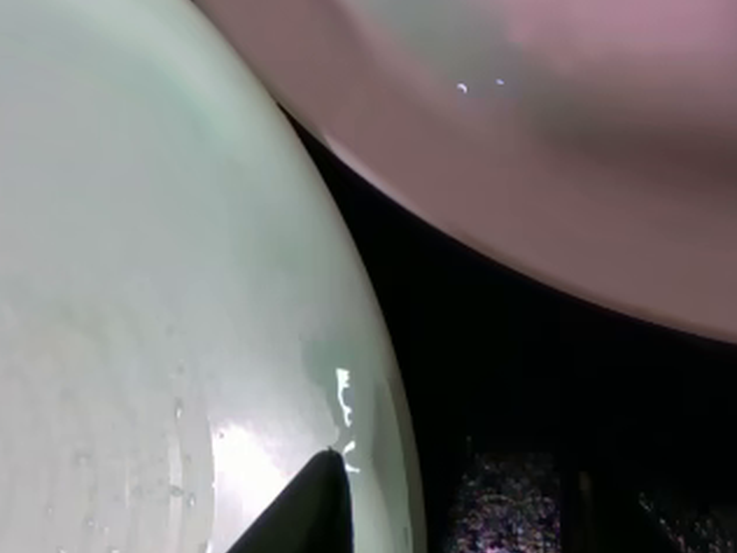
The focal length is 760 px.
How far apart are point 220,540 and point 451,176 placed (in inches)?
2.70

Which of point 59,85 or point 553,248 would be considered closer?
point 553,248

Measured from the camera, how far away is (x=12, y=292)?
0.414 feet

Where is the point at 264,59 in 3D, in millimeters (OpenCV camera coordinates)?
(-12, -26, 90)

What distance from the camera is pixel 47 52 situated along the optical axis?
11.7 cm

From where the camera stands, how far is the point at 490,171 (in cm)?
9.0

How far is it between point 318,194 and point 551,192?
0.03 metres

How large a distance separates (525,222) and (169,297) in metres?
0.06

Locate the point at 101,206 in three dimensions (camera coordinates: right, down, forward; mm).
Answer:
(-40, -11, 119)

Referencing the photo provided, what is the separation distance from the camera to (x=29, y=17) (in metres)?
0.12

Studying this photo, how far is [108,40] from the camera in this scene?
0.370 ft

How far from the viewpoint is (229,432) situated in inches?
4.63

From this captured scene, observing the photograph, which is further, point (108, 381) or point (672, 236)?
point (108, 381)

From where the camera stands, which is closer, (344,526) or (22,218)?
(344,526)

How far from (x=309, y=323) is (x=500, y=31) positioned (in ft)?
0.16

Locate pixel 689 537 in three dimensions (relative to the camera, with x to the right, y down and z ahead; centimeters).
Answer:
(4.4, 3.5, 10.0)

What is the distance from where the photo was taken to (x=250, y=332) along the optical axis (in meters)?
0.11

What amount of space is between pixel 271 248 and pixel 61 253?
0.04 metres

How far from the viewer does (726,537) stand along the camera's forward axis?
99 mm

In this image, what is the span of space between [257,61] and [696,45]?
5.2 centimetres

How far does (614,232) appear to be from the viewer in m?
0.09
